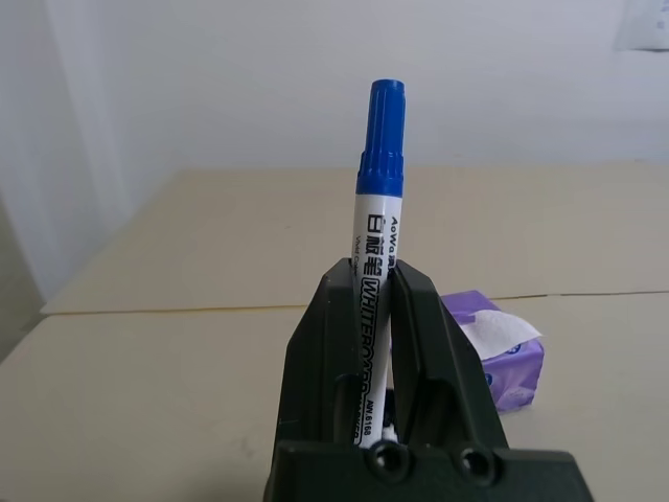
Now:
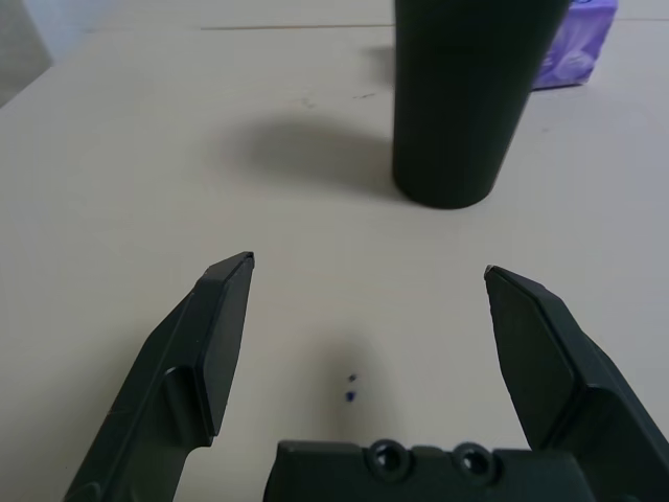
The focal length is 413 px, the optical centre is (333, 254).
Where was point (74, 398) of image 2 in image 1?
out of view
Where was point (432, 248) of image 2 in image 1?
out of view
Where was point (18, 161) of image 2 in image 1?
out of view
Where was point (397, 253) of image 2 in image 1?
out of view
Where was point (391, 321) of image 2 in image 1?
out of view
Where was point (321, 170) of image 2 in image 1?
out of view
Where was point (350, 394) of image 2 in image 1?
out of view
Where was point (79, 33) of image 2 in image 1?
[46, 313]
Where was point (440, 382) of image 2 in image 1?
out of view
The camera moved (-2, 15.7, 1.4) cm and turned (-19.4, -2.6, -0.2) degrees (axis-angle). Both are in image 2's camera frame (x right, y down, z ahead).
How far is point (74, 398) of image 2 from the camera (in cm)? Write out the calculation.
Same point in image 1: out of view, so can't triangulate
Depth ≈ 16.8 cm
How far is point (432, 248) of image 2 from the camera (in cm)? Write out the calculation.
Same point in image 1: out of view, so can't triangulate
Depth ≈ 21.5 cm
